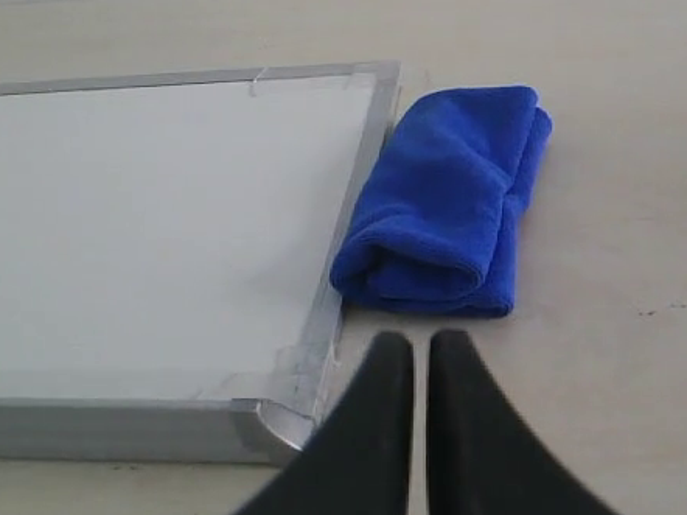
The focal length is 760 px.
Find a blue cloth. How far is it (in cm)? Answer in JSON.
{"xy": [428, 246], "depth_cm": 33.5}
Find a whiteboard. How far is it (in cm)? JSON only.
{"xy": [139, 231], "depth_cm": 42.7}
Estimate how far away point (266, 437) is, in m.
0.283
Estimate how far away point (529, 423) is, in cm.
30.0
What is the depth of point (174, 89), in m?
0.555
